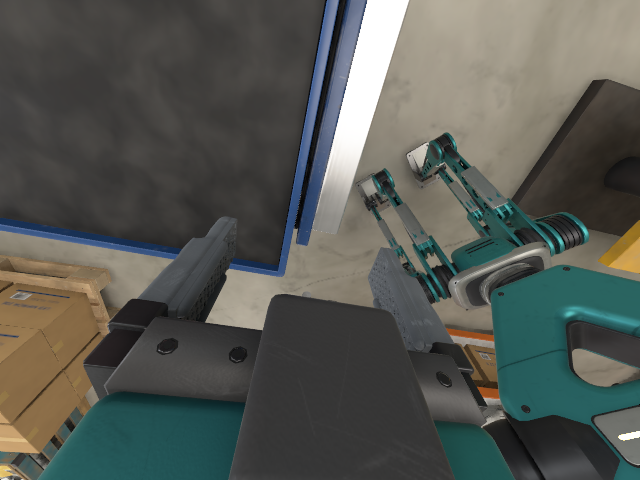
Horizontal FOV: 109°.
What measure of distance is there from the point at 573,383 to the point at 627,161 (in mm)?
1487

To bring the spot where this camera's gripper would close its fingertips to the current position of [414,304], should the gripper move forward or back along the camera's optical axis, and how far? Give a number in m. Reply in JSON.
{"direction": "back", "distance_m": 0.046}

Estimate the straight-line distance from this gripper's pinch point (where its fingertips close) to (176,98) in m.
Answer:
0.167

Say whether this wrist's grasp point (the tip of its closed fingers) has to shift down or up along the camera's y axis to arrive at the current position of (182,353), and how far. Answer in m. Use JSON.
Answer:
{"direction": "down", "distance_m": 0.022}

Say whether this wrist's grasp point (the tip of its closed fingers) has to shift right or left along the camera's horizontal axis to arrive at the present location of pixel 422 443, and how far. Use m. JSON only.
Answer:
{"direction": "right", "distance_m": 0.024}

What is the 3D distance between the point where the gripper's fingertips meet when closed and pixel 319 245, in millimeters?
1237

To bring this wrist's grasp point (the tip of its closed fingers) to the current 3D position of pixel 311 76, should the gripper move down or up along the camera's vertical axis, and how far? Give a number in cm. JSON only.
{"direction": "up", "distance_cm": 13.7}

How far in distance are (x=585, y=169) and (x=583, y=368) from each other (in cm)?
214.5

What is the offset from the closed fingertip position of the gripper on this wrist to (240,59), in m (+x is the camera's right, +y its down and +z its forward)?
(-0.053, -0.145, 0.019)

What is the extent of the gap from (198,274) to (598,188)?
185.0 centimetres

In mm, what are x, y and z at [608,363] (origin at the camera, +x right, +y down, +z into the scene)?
(2613, 1119, 2093)

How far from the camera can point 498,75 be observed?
979mm

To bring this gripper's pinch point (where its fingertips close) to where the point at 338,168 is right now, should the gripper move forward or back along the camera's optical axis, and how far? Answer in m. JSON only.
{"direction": "forward", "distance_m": 0.093}

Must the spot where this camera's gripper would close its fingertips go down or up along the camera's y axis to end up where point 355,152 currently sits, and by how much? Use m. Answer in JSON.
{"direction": "up", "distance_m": 0.099}

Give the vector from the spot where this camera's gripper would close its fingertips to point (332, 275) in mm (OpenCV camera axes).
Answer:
(90, 226, 1356)

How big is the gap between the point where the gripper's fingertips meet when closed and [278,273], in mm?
123

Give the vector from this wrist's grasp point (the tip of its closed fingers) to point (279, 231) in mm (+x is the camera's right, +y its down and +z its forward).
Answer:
(-36, -16, 95)

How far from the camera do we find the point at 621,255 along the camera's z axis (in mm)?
802

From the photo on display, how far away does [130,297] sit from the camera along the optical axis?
1579 millimetres

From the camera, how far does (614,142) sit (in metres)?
1.068
